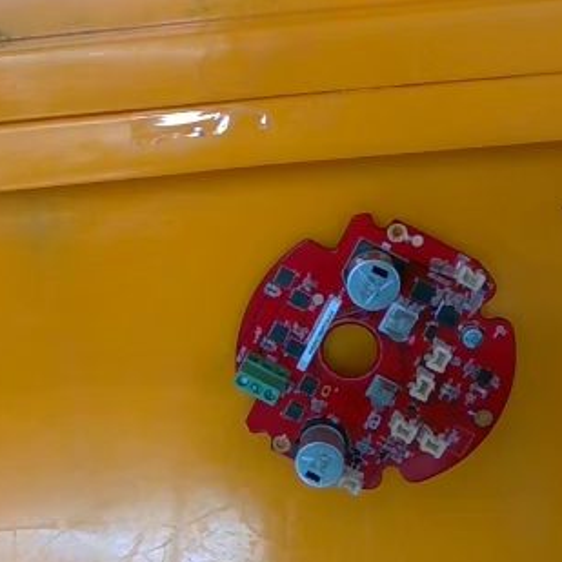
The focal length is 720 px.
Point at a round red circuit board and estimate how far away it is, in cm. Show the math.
Pixel: (437, 379)
Edge pixels: (278, 263), (472, 450)
Span in the image = √((472 - 278)² + (450 - 263)²) = 269 px
True span ≈ 9.1 cm
Distance from the camera = focal length · true span / span in the image = 720 · 9.1 / 269 = 24.4 cm
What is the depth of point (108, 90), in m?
0.16
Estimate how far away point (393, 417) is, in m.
0.24
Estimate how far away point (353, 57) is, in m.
0.16
